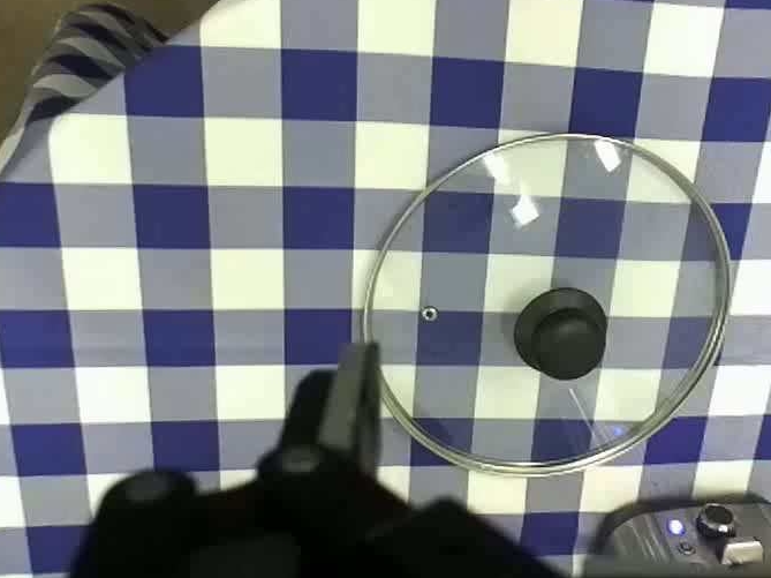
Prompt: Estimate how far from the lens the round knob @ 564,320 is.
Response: 522 mm

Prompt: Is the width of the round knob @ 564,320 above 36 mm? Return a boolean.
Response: true

